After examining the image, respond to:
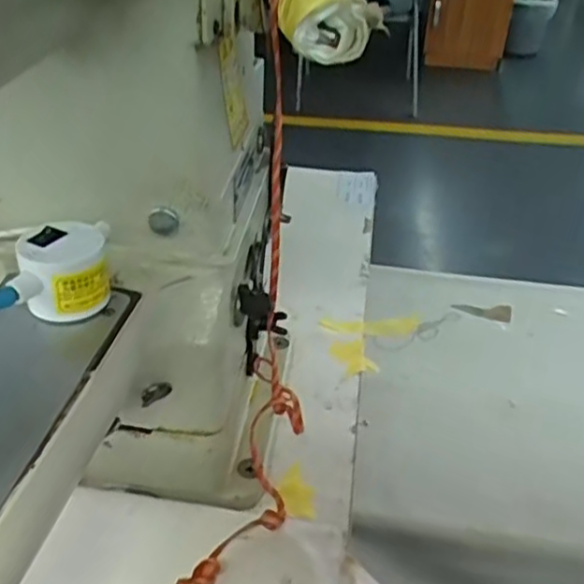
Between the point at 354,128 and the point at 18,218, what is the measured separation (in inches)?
82.93

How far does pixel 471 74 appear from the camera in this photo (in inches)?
104.08

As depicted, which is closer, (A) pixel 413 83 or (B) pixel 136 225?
(B) pixel 136 225

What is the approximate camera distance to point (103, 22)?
27.4 centimetres

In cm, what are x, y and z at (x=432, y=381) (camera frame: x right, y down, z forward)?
(16.7, 10.6, 81.2)

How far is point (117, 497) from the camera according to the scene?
1.247 ft

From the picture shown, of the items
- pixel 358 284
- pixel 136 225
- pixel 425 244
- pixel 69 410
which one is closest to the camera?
pixel 69 410

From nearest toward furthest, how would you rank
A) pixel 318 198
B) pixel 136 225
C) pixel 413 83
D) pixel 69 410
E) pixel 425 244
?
pixel 69 410, pixel 136 225, pixel 318 198, pixel 425 244, pixel 413 83

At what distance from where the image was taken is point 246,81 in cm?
37.9

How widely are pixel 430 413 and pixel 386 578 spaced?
0.618 ft

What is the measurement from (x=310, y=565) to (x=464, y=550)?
34.0 centimetres

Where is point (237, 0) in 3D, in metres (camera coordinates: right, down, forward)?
(-0.025, -0.131, 0.307)

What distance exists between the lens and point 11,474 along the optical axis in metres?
0.235

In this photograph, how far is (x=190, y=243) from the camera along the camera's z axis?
1.097 ft

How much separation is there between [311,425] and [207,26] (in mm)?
280

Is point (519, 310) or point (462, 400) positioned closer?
point (462, 400)

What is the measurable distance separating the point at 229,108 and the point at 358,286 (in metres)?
0.282

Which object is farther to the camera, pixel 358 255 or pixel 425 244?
pixel 425 244

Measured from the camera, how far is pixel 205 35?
0.280 metres

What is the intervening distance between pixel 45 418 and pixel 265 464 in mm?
201

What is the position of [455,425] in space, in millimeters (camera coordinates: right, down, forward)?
(185, 151, 776)

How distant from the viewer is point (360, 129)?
2345 millimetres

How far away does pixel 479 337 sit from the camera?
2.815ft
